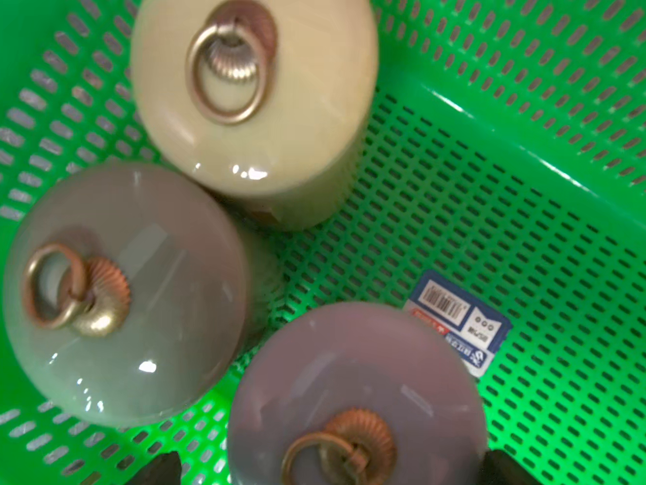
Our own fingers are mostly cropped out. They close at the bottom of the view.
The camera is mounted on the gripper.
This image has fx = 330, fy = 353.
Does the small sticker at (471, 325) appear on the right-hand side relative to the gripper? yes
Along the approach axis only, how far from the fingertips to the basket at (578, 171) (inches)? 4.7 in
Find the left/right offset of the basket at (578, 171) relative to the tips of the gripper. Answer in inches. 5.3 in to the right
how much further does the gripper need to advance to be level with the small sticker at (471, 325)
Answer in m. 0.093 m
